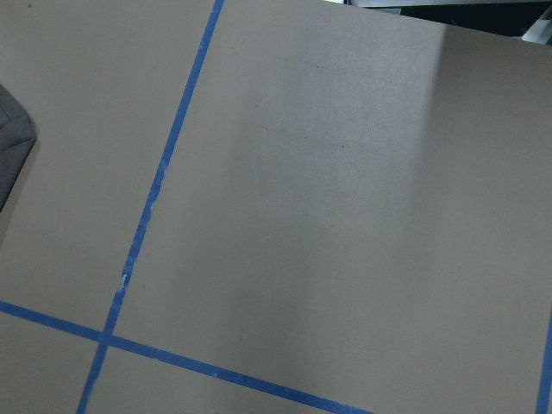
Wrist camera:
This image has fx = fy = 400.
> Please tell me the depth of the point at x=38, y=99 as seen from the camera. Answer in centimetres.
43.8 centimetres.
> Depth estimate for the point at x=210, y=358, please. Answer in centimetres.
37.6 centimetres.
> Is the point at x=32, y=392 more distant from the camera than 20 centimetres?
Yes.
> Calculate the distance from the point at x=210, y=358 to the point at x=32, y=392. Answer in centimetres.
17.5 centimetres.
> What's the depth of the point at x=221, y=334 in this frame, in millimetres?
380 millimetres.
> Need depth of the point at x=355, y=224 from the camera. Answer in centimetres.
39.1 centimetres.
